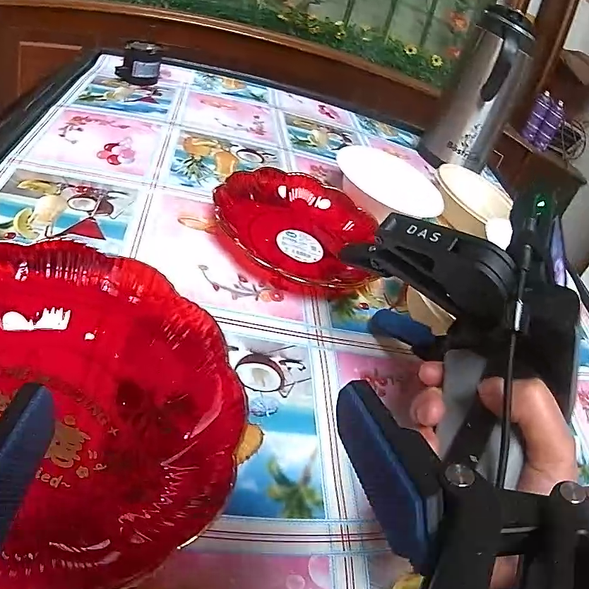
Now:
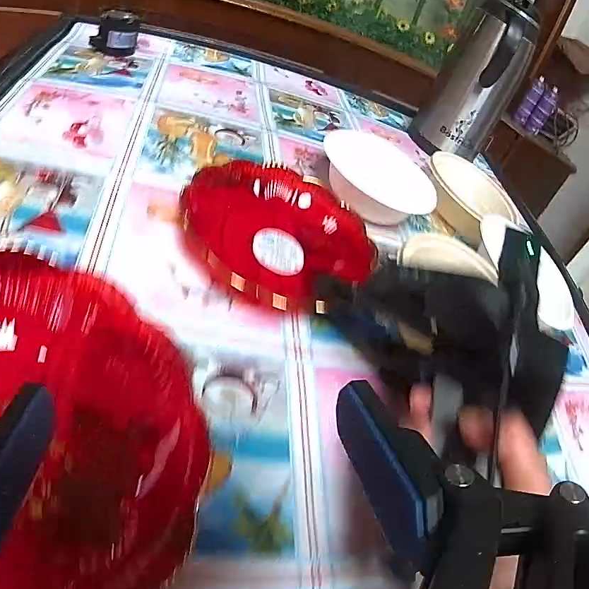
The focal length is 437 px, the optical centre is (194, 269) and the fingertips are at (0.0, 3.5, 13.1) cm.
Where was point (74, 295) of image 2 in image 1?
[120, 278]
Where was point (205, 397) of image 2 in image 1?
[238, 373]
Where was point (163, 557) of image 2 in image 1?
[194, 521]
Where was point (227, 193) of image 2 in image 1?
[254, 195]
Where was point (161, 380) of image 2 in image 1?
[200, 349]
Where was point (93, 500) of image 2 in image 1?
[133, 464]
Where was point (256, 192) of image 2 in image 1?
[281, 194]
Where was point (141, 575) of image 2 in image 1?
[172, 537]
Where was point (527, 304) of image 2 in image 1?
[532, 264]
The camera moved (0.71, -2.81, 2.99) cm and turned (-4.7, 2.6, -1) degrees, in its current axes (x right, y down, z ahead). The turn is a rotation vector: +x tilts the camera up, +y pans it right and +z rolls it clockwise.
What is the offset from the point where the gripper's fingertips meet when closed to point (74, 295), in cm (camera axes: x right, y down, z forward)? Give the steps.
Same point in image 1: (120, 278)
Lens distortion: small
With the camera's turn undone = (120, 278) rotated by (4.7, -2.6, 1) degrees = (99, 241)
Shift in y = 241 - 295 = -54 px
Pixels from centre = 241 - 269 = -28 px
Depth = (focal length · move down - pixels from centre · move ahead) / shift = (437 · (-2.81) - (-28) · 2.99) / (-54) = (-1227.97 - (-83.72)) / (-54) = -1144.25 / (-54) = 21.2 cm
Right of the camera ≈ -6.0 cm
Down from the camera ≈ 1.3 cm
Offset = (right, down, depth) - fingertips = (-6.0, 1.3, 21.2) - (0.0, 3.5, 13.1) = (-6.0, -2.2, 8.1) cm
Between the fingers? no
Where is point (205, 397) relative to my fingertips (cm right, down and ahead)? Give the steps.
Same point in image 1: (238, 373)
Lens distortion: small
With the camera's turn undone = (238, 373) rotated by (4.7, -2.6, 1) degrees = (216, 336)
Shift in y = 336 - 397 = -61 px
Pixels from centre = 336 - 269 = 67 px
Depth = (focal length · move down - pixels from centre · move ahead) / shift = (437 · (-2.81) - 67 · 2.99) / (-61) = (-1227.97 - 200.33) / (-61) = -1428.3 / (-61) = 23.4 cm
Right of the camera ≈ 0.6 cm
Down from the camera ≈ 7.1 cm
Offset = (right, down, depth) - fingertips = (0.6, 7.1, 23.4) - (0.0, 3.5, 13.1) = (0.6, 3.6, 10.3) cm
Between the fingers? no
